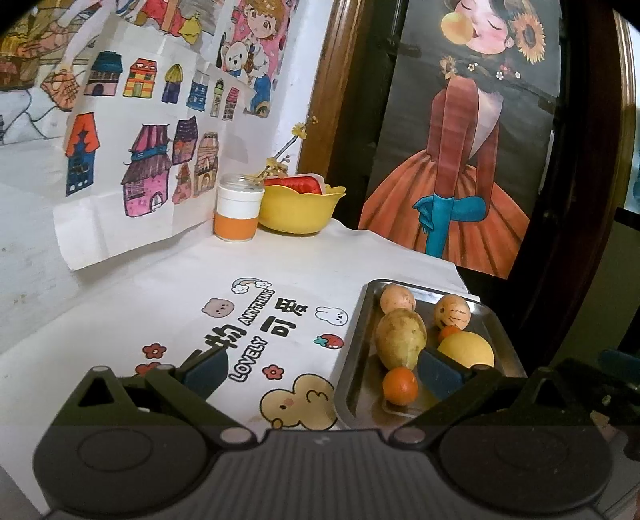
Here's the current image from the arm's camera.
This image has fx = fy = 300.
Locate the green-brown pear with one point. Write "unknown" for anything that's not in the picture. (400, 338)
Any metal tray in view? Yes.
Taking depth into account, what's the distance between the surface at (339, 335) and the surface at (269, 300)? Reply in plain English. A string stretched from the surface at (339, 335) to the surface at (269, 300) would measure 9.5 centimeters.
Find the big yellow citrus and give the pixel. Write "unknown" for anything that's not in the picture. (466, 349)
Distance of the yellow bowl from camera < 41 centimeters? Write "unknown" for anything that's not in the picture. No.
